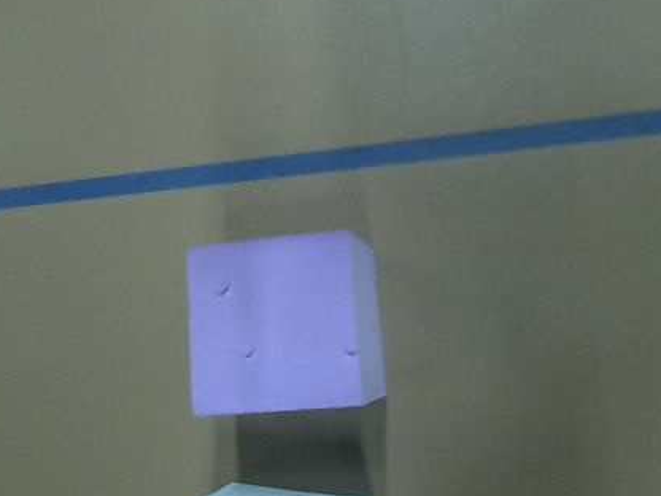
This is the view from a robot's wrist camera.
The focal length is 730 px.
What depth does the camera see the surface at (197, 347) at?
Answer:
26.1 cm
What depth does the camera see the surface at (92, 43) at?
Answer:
35.4 cm
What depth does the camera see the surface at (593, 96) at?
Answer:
30.4 cm
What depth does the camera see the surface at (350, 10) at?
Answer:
32.9 cm
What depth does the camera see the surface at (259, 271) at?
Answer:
25.9 cm
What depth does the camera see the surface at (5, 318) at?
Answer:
34.6 cm
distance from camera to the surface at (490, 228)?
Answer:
30.6 cm
